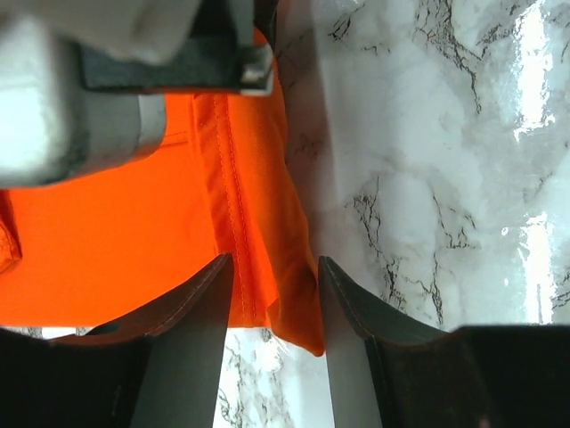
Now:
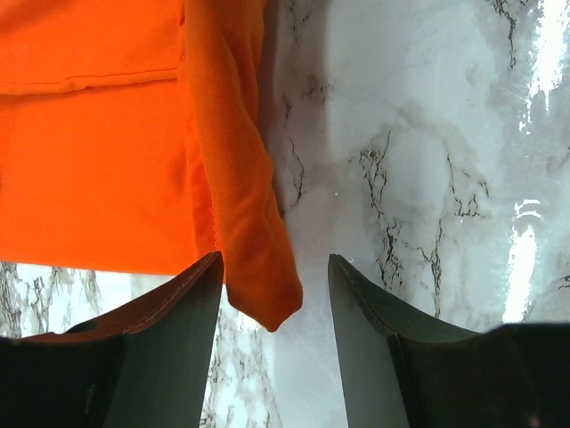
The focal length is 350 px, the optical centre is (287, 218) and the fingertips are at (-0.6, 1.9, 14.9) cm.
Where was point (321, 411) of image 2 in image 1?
out of view
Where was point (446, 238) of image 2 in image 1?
[442, 270]
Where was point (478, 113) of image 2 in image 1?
[455, 155]
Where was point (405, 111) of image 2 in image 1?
[390, 157]
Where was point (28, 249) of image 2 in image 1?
[48, 312]
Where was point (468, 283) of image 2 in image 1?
[468, 311]
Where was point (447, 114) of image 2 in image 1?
[427, 158]
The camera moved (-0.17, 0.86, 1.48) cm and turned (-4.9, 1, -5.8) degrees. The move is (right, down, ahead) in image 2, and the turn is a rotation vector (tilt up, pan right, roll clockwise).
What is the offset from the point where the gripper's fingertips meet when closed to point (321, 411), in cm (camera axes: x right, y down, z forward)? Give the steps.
Match in image 1: out of view, so can't triangulate
Depth: about 18.5 cm
Right of the camera = (x - centre x) * depth / focal length = (321 - 287) * 18.5 / 350 = 1.8 cm
Down from the camera = (y - centre y) * depth / focal length = (411 - 218) * 18.5 / 350 = 10.2 cm
Offset = (right, down, depth) - fingertips = (1.8, 10.2, 18.5) - (-0.6, 1.9, 14.9) = (2.4, 8.3, 3.6) cm
Would closing now pinch that exact spot? no
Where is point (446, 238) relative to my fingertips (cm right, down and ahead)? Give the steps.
Match in image 1: (442, 270)
Lens distortion: small
Corrected for the turn = (442, 270) rotated by (4.9, -1, 5.8) degrees = (429, 254)
Shift in x = 429 - 446 = -17 px
Pixels from centre = 429 - 287 = 142 px
Depth = (focal length * move right - pixels from centre * move ahead) / shift = (350 * (-0.17) - 142 * 1.48) / (-17) = (-59.5 - 210.16) / (-17) = -269.66 / (-17) = 15.9 cm
Right of the camera = (x - centre x) * depth / focal length = (446 - 287) * 15.9 / 350 = 7.2 cm
Down from the camera = (y - centre y) * depth / focal length = (238 - 218) * 15.9 / 350 = 0.9 cm
Offset = (right, down, depth) - fingertips = (7.2, 0.9, 15.9) - (-0.6, 1.9, 14.9) = (7.8, -1.0, 1.0) cm
Would closing now pinch that exact spot? no
